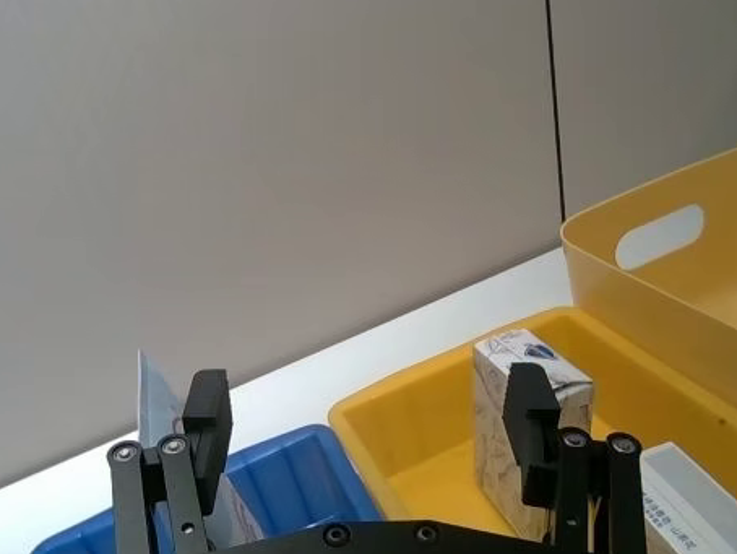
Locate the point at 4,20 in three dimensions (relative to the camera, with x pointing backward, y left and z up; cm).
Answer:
(-35.8, 20.5, 14.4)

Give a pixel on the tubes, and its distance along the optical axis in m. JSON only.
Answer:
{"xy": [159, 398], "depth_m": 0.238}

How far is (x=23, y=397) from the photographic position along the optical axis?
0.452 meters

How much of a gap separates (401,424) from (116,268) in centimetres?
22.6

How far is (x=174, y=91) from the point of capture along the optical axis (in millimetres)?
412

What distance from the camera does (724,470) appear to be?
12.80 inches

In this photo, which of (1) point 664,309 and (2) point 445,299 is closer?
(1) point 664,309

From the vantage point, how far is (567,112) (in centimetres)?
55.4

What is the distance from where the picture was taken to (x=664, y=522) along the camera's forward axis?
0.764 feet

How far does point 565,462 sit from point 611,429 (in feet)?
0.926

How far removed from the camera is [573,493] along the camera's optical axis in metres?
0.143

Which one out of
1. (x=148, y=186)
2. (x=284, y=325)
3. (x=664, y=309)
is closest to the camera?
(x=664, y=309)

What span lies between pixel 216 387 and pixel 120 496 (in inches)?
1.47

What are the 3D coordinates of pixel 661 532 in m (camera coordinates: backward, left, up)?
(-0.230, -0.107, -0.093)

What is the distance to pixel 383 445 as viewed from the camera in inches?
15.77

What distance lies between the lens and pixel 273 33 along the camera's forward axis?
424 millimetres

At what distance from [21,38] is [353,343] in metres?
0.322

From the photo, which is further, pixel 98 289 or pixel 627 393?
pixel 98 289
